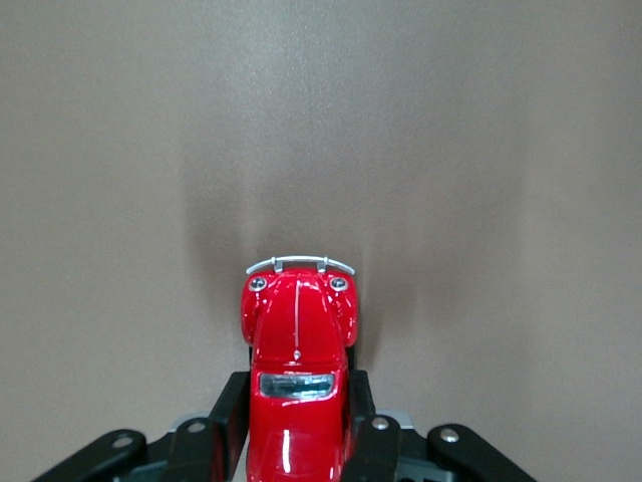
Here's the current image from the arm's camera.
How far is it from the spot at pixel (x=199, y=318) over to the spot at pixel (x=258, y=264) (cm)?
3.5
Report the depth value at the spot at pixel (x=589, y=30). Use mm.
146
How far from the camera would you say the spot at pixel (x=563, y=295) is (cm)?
15.9
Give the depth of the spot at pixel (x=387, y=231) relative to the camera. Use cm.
15.7
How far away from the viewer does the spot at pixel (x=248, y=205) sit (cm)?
15.6
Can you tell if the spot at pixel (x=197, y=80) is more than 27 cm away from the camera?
Nope.
